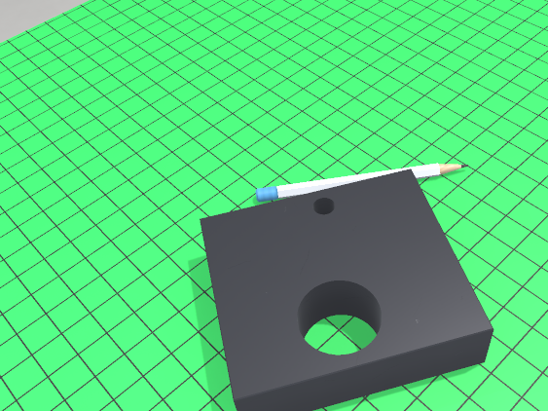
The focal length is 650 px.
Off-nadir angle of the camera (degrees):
41
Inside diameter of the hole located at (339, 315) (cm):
3.8
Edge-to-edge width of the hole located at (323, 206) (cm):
1.1
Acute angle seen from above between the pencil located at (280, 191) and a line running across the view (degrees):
5
